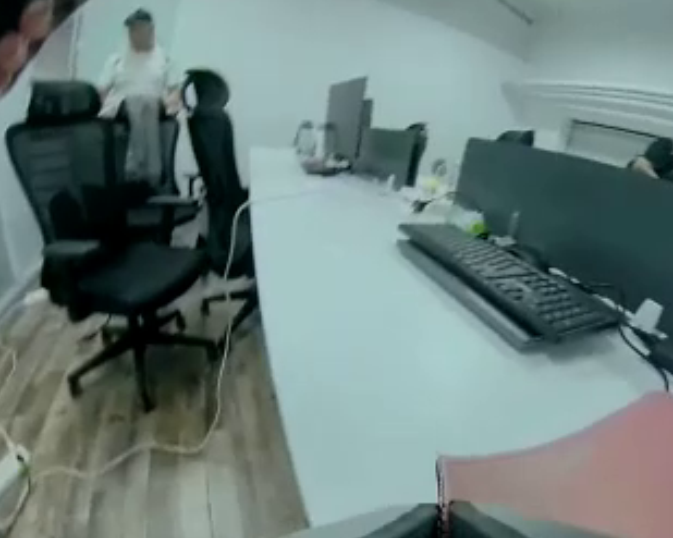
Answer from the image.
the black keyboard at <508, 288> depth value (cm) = 39.6
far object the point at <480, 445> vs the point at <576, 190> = point at <576, 190>
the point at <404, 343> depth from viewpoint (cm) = 34.2
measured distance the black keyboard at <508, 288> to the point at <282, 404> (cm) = 31.8
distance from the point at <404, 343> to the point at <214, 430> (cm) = 105.2
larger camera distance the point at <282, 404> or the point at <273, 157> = point at <273, 157>
